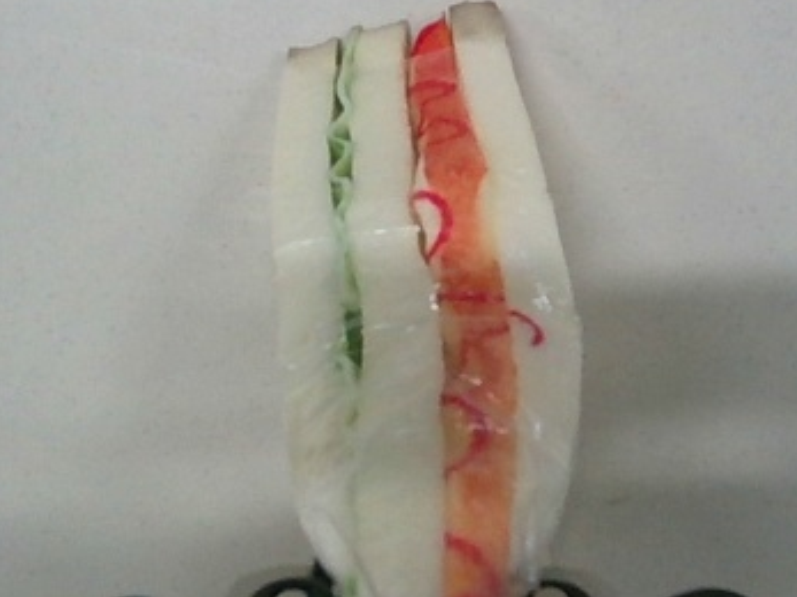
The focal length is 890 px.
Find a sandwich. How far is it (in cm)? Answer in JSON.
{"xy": [426, 347], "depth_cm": 13.7}
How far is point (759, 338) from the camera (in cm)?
20.9
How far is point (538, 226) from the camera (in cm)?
15.2
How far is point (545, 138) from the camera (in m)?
0.20
